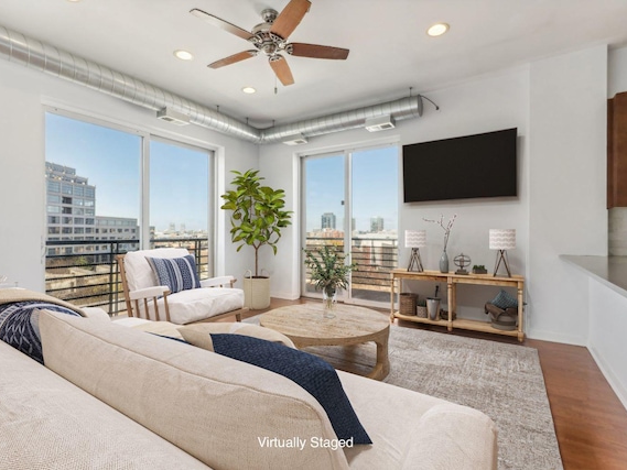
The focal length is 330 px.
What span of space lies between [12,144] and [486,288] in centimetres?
502

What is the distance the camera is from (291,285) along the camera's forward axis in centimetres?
545

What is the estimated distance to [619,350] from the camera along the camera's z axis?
2.41 m

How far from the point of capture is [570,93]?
337cm

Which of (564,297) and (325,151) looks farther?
(325,151)

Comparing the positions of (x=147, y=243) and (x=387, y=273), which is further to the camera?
(x=387, y=273)

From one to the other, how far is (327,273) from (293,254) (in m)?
2.86

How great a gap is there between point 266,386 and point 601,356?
3431 millimetres

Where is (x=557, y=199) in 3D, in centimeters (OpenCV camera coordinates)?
(246, -36, 342)

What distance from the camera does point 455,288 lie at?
3.94 m

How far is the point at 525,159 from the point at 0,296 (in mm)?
4371

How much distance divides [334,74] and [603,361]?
362 centimetres

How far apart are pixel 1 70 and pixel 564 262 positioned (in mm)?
5551

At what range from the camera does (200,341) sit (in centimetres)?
97

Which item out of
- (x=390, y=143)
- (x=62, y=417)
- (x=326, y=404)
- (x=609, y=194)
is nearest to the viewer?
(x=62, y=417)

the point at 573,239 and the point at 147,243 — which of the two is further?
the point at 147,243

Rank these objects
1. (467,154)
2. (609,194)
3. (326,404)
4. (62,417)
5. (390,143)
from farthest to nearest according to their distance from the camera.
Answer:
(390,143) > (467,154) > (609,194) > (326,404) > (62,417)

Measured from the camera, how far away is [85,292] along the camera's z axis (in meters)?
3.65

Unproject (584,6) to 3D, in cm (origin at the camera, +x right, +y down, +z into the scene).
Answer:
(210, -178, 262)

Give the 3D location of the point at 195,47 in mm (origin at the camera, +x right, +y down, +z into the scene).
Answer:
(-1109, -1758, 3083)

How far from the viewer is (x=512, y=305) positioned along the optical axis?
3.53 meters

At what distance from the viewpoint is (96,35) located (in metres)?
2.85

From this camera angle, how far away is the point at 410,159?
4279 mm
